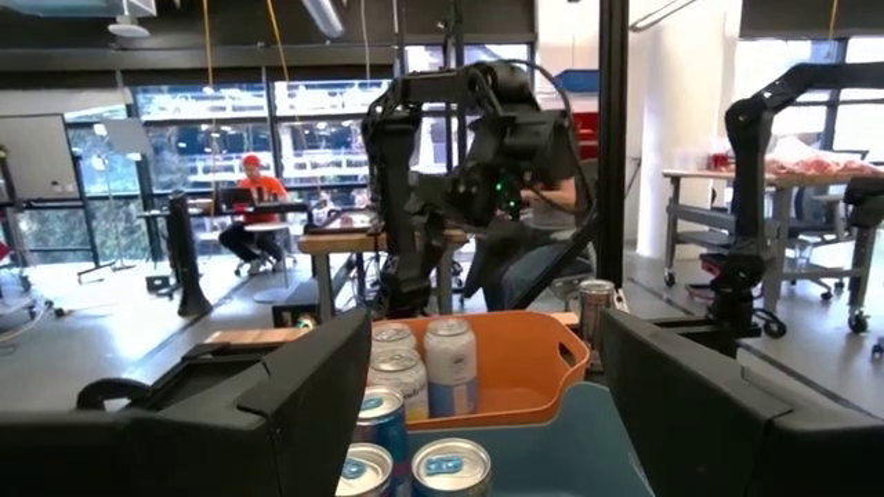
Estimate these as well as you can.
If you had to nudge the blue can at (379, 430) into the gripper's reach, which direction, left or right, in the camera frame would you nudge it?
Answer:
Right.
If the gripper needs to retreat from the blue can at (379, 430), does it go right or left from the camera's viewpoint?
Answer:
Right.
